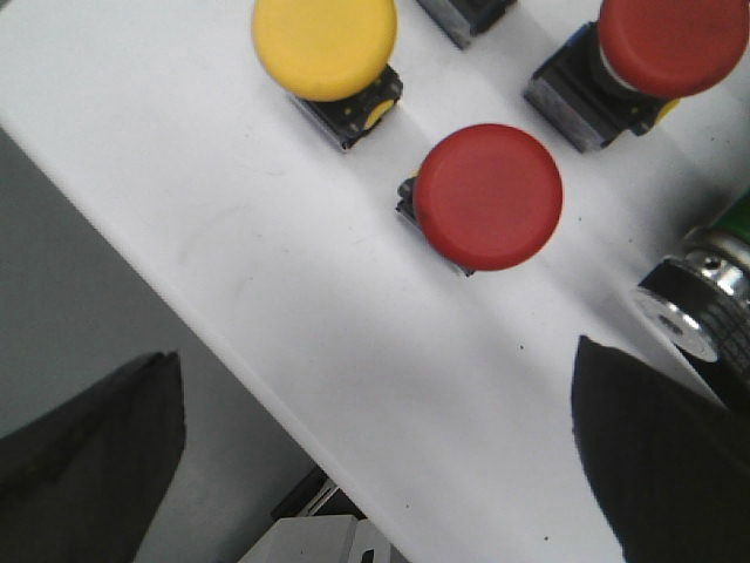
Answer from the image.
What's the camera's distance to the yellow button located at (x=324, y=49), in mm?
146 millimeters.
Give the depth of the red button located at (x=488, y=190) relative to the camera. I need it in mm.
The camera is 146 millimeters from the red button located at (x=488, y=190).
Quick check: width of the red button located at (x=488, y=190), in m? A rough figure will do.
My estimate is 0.04 meters.
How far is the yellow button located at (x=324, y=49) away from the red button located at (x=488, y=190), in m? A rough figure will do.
approx 0.05 meters
